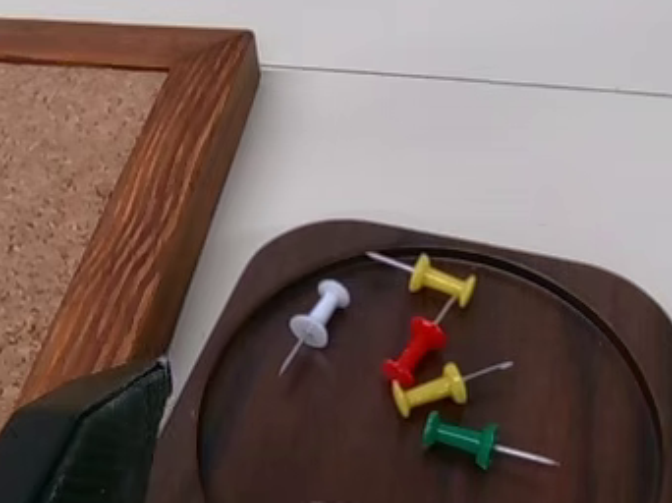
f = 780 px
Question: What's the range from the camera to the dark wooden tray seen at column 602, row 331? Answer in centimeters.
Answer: 15.5 cm

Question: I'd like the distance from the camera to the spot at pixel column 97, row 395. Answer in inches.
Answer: 3.2 in

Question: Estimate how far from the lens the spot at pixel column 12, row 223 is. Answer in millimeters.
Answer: 175 mm

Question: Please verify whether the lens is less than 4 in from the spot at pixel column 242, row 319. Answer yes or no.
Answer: no

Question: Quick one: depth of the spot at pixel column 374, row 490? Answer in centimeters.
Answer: 13.4 cm

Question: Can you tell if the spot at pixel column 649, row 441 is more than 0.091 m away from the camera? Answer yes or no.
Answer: yes

